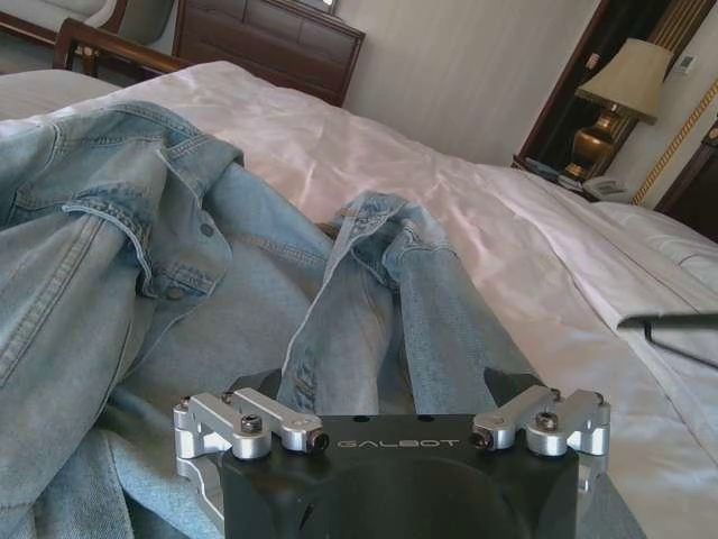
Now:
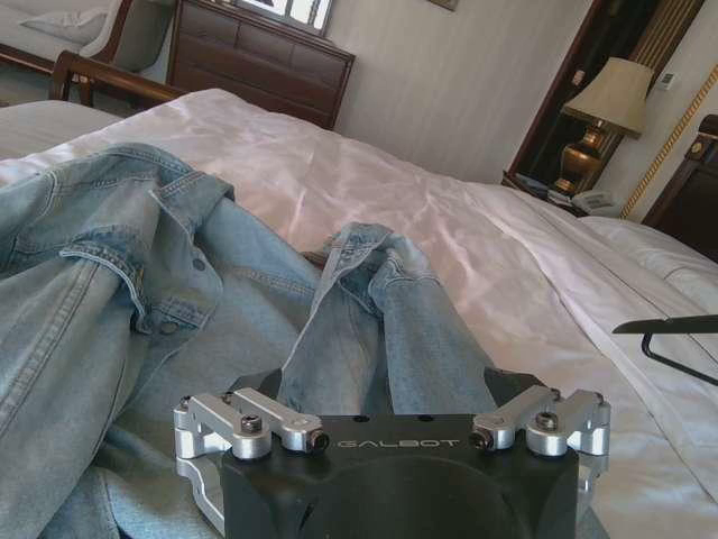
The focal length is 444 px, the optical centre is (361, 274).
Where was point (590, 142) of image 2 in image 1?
[604, 126]
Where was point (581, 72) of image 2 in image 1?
[596, 55]
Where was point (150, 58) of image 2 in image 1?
[156, 32]
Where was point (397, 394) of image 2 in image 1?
[415, 364]
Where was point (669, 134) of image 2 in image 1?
[685, 119]
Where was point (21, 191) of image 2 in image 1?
[22, 141]
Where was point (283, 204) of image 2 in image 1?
[292, 176]
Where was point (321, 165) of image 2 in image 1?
[331, 140]
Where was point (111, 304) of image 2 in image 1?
[116, 263]
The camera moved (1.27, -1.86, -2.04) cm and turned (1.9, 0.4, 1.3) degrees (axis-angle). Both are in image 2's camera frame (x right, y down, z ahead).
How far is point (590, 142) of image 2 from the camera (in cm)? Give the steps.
In image 1: (604, 126)
Lens distortion: small
Without the rotation = (604, 126) rotated by (-1.9, -0.4, -1.3) degrees = (594, 137)
Shift in y = 137 − 142 = -5 px, too small to triangulate
Depth ≈ 250.0 cm
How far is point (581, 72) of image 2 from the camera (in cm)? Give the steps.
In image 1: (596, 55)
Lens distortion: small
Without the rotation = (596, 55) rotated by (-1.9, -0.4, -1.3) degrees = (584, 69)
Shift in x = 584 − 581 = 3 px, too small to triangulate
Depth ≈ 346.5 cm
